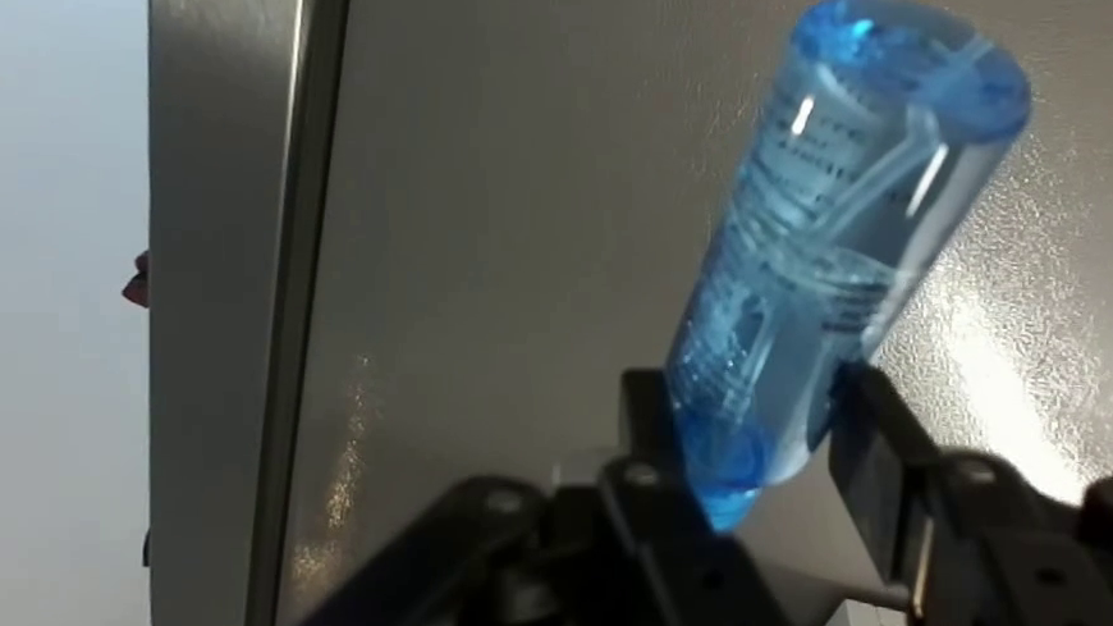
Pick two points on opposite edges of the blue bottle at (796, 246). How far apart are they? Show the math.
Real span: about 3.2 cm
Endpoints: (726, 201), (900, 314)
Span in the image = sqrt((900 - 726)^2 + (314 - 201)^2) = 207 px
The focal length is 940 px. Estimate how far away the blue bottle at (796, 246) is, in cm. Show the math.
Distance = focal length * real span / span in the image = 940 * 3.2 / 207 = 14.5 cm
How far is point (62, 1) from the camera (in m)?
2.90
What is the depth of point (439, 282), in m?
0.47
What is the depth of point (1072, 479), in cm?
52.2
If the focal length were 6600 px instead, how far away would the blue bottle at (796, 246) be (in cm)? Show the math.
Distance = focal length * real span / span in the image = 6600 * 3.2 / 207 = 102.0 cm
